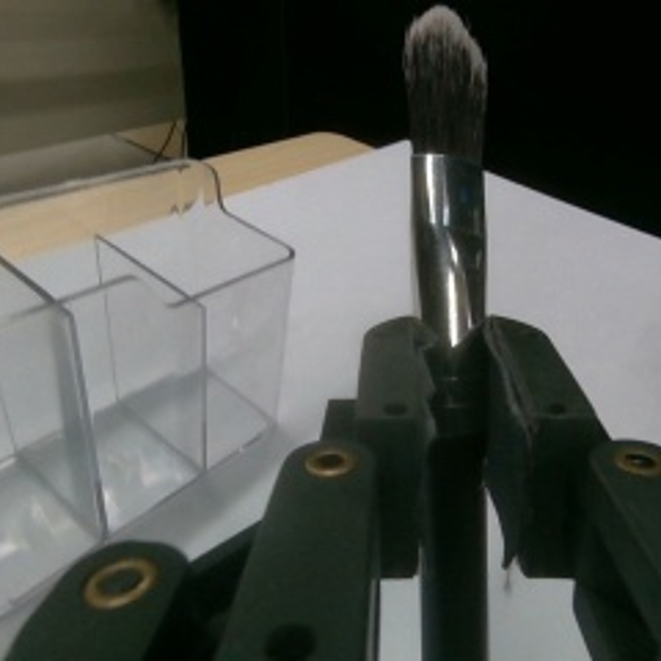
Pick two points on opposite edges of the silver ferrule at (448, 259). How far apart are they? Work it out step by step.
True span ≈ 2.8 cm
Edge pixels: (448, 158), (448, 348)
Apparent span = 348 - 158 = 190 px
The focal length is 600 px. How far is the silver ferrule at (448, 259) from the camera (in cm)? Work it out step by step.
Depth = focal length × true span / apparent span = 600 × 2.8 / 190 = 8.8 cm
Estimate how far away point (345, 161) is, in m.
0.536
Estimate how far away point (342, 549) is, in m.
0.056
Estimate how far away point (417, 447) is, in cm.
7.3
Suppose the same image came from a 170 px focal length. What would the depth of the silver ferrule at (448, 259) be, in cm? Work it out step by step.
Depth = focal length × true span / apparent span = 170 × 2.8 / 190 = 2.5 cm
